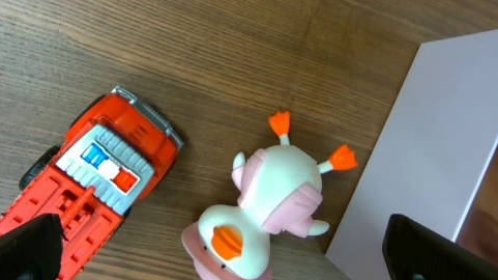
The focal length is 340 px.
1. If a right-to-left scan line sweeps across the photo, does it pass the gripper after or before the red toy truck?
before
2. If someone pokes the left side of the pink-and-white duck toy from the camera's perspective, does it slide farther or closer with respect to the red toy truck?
farther
